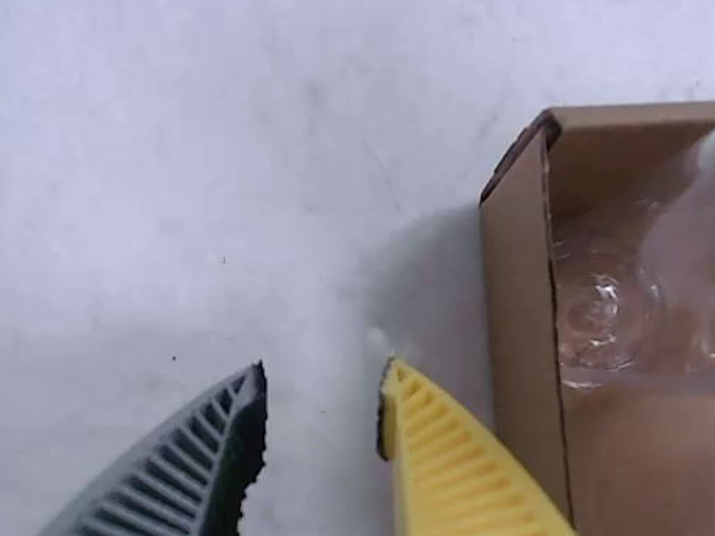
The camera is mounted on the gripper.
> When you look at this photo, can you tell me which of the two, the spot at pixel (206,233) or the box at pixel (519,328), is positioned farther away from the camera that took it?
spot at pixel (206,233)
> Could you estimate how far the spot at pixel (83,292) is from the camera? Report lengths in inches. Leave out the unit.
5.8
> How far is the spot at pixel (615,51) from where the picture was taken? Report lengths in inches. Leave out the unit.
6.9
